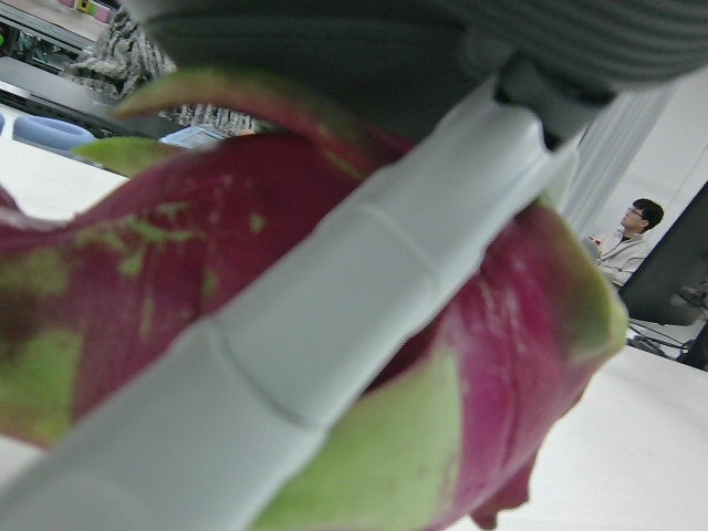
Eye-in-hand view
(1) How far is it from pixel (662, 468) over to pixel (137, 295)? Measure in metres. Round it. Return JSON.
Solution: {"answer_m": 0.51}
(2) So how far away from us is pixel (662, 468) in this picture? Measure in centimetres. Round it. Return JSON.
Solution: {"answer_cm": 45}
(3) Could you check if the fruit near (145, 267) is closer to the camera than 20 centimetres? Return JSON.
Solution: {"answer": true}
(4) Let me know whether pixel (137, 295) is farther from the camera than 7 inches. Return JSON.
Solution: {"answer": false}
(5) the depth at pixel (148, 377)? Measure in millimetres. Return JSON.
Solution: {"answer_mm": 60}
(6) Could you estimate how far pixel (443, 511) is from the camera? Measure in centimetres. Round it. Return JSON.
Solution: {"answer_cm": 9}
